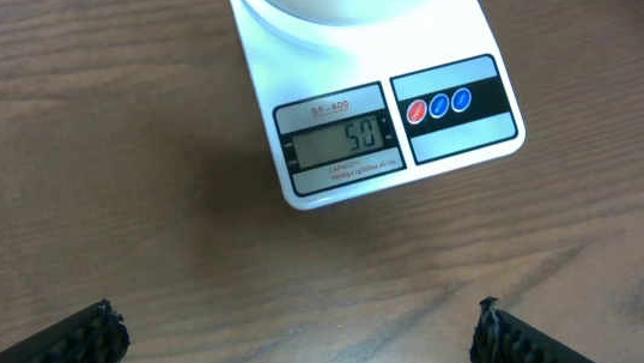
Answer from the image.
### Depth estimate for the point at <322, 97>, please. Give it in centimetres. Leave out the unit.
23.2

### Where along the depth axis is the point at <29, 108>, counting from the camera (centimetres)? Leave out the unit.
24.0

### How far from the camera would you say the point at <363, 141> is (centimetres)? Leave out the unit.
23.0

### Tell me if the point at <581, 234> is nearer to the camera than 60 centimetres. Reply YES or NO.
YES

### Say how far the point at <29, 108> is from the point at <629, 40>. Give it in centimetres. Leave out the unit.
40.2

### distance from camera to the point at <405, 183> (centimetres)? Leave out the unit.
24.2

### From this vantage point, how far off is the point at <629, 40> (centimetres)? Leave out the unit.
27.8

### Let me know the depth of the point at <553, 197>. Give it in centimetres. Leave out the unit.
24.6

